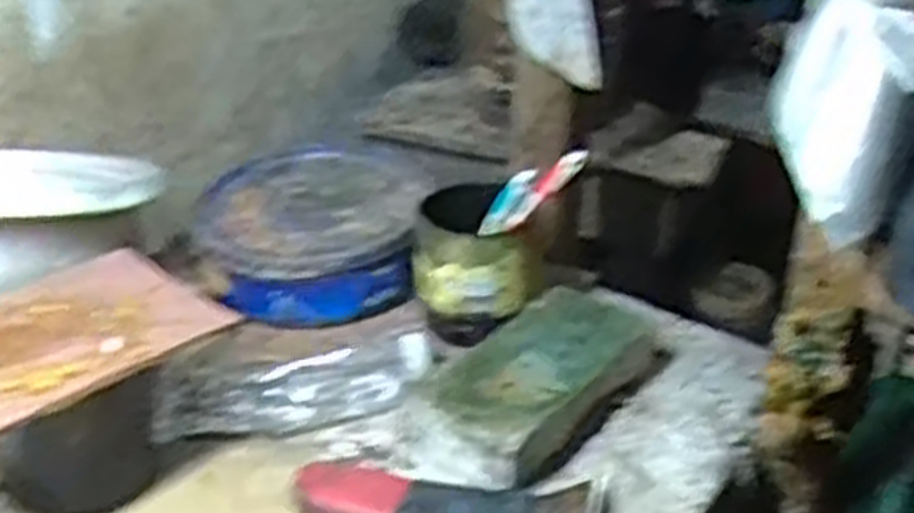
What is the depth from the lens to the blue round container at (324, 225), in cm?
92.3
